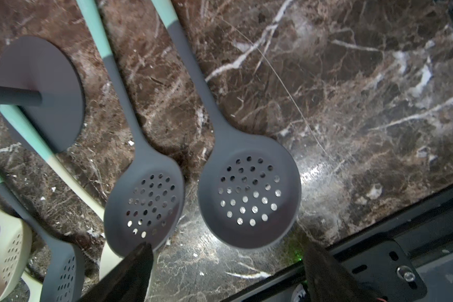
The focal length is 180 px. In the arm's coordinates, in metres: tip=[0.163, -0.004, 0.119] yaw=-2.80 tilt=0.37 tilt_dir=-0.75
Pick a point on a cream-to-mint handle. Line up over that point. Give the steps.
Cream-to-mint handle: pixel (33, 139)
Where the gripper would land: (243, 189)
Error right in the picture ≈ -0.274 m
Error up in the picture ≈ 0.042 m
Picture right, in the arm's axes = (cos(yaw), sin(yaw)) = (cos(-2.80), sin(-2.80)) = (-0.942, -0.335)
Picture up, in the arm's axes = (-sin(yaw), cos(yaw)) = (0.335, -0.942)
Move = error right * picture right + error up * picture up = -0.274 * (-0.942, -0.335) + 0.042 * (0.335, -0.942) = (0.272, 0.052) m
New position = tip + move = (0.163, -0.004) + (0.272, 0.052) = (0.435, 0.048) m
Length of the move = sqrt(0.272^2 + 0.052^2) = 0.277 m
Lined up already (within 0.02 m)? 0.277 >= 0.02, so no
